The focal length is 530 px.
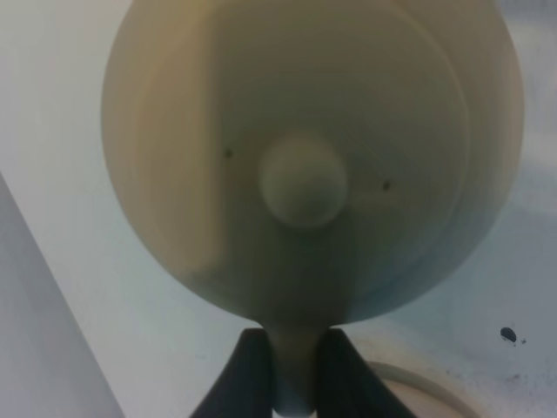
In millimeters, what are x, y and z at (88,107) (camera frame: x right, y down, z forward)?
(-113, -59, 318)

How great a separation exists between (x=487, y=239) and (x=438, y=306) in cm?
4.3

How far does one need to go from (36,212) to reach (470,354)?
329 millimetres

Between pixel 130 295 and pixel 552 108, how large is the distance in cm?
30.7

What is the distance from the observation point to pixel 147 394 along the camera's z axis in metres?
0.440

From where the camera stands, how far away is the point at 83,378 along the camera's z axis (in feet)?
1.478

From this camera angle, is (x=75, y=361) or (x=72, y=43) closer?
(x=72, y=43)

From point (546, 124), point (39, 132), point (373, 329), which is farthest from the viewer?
point (39, 132)

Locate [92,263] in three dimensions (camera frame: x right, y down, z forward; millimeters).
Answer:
(-139, 43, 399)

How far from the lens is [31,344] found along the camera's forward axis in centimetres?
42.4

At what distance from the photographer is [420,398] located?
26.0 cm

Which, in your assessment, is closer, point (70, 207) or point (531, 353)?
point (531, 353)

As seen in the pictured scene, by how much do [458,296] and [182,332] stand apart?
0.210 m

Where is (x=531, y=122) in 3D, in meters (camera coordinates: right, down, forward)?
(0.084, -0.028, 0.178)

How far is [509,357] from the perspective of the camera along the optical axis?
0.225 meters

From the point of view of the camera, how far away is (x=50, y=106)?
34.0 cm

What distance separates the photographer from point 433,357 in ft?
0.816

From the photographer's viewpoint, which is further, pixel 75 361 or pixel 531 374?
pixel 75 361

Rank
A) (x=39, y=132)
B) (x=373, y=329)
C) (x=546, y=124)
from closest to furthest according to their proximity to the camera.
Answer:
1. (x=546, y=124)
2. (x=373, y=329)
3. (x=39, y=132)

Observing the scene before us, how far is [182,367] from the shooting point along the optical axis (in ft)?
1.286

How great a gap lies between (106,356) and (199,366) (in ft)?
0.378

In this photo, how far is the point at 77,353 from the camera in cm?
44.7

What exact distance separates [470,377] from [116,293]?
0.856 ft
